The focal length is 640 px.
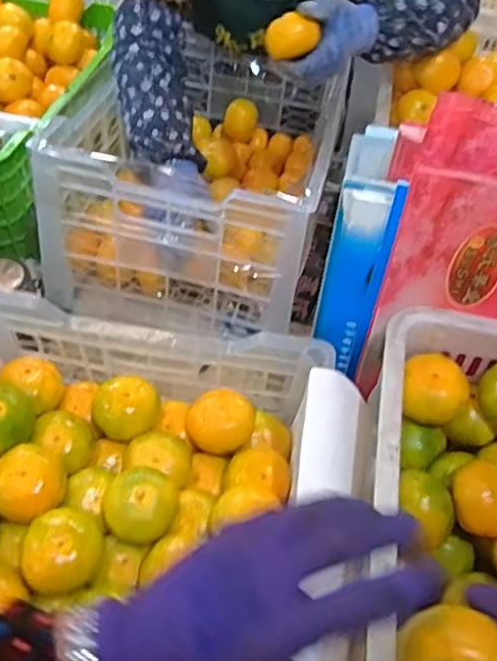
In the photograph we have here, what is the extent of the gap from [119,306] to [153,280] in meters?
0.066

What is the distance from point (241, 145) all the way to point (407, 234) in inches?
23.68

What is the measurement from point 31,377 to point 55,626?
36.7 cm

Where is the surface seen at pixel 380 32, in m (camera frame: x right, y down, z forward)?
(0.163, -0.369, 0.769)

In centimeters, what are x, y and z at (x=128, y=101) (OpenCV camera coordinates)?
(-16.1, -30.8, 84.7)

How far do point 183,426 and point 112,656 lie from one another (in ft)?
1.203

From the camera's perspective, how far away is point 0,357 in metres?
0.649

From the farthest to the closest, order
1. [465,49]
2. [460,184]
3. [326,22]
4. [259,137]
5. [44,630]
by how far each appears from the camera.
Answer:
1. [259,137]
2. [465,49]
3. [326,22]
4. [460,184]
5. [44,630]

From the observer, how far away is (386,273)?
0.601 meters

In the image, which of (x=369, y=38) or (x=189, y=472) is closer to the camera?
(x=189, y=472)

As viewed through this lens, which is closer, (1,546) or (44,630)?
(44,630)

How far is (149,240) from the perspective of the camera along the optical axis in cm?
78.1

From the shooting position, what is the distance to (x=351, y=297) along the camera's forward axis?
0.651 m

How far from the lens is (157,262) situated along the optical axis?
0.817 m

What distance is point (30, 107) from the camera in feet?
3.181

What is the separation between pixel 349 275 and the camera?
627 mm

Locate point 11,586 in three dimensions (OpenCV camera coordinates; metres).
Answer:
(-0.190, 0.205, 0.533)

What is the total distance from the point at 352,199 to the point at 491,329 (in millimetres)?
188

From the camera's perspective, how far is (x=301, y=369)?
1.980 ft

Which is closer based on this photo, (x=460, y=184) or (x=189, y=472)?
(x=460, y=184)

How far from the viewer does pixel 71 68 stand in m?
1.038

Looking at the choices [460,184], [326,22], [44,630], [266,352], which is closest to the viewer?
[44,630]

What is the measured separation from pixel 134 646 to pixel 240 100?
0.934 meters
